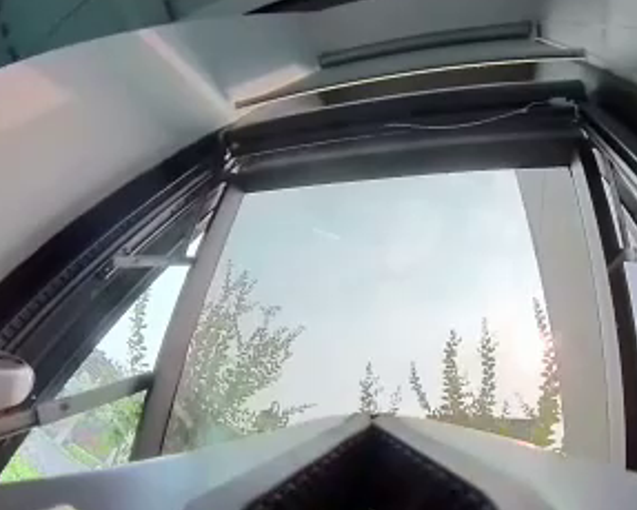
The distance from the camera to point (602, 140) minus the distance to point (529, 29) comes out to -50.6 centimetres.
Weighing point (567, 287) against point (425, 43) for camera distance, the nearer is point (567, 287).
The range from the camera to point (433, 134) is 50.0 centimetres.
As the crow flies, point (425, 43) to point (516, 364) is 107.4 centimetres.
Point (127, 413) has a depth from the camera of 49.7 centimetres.
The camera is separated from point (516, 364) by 35.7 centimetres.
